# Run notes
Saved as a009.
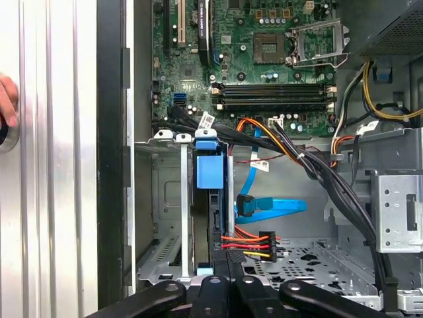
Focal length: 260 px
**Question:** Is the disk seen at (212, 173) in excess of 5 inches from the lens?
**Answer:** Yep

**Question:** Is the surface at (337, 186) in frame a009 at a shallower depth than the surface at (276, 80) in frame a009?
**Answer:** Yep

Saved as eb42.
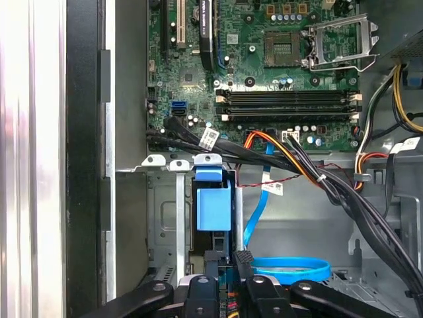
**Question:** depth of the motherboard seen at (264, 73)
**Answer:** In camera coordinates, the motherboard seen at (264, 73) has a depth of 12.1 inches.

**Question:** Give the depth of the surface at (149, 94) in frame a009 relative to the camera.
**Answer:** From the look of it, the surface at (149, 94) in frame a009 is 13.3 inches from the camera.

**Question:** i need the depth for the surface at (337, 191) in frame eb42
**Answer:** The surface at (337, 191) in frame eb42 lies at roughly 9.6 inches from the camera.

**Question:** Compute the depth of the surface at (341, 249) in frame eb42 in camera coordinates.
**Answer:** In camera coordinates, the surface at (341, 249) in frame eb42 has a depth of 12.4 inches.

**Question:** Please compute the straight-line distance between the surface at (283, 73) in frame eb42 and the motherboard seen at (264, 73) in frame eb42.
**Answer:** Between the surface at (283, 73) in frame eb42 and the motherboard seen at (264, 73) in frame eb42, the distance is 0.9 inches.

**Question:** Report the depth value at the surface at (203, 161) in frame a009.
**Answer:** The surface at (203, 161) in frame a009 has a depth from the camera of 8.3 inches.

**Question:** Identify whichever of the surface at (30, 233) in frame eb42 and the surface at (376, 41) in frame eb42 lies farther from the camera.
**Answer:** Comparing the surface at (376, 41) in frame eb42 and the surface at (30, 233) in frame eb42, the more distant object is the surface at (30, 233) in frame eb42.

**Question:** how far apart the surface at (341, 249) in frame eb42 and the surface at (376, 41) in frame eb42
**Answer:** Going straight from the surface at (341, 249) in frame eb42 to the surface at (376, 41) in frame eb42 covers 9.3 inches.

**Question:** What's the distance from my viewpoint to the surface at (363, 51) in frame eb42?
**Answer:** Looking through the camera, the surface at (363, 51) in frame eb42 is about 11.0 inches away.

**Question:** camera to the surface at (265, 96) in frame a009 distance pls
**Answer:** The surface at (265, 96) in frame a009 lies at roughly 13.6 inches from the camera.

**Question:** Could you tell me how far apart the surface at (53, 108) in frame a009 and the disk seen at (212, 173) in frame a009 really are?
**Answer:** The distance of the surface at (53, 108) in frame a009 from the disk seen at (212, 173) in frame a009 is about 11.7 inches.

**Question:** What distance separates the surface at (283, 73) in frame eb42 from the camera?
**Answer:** Measured from the camera, the surface at (283, 73) in frame eb42 is 12.0 inches away.

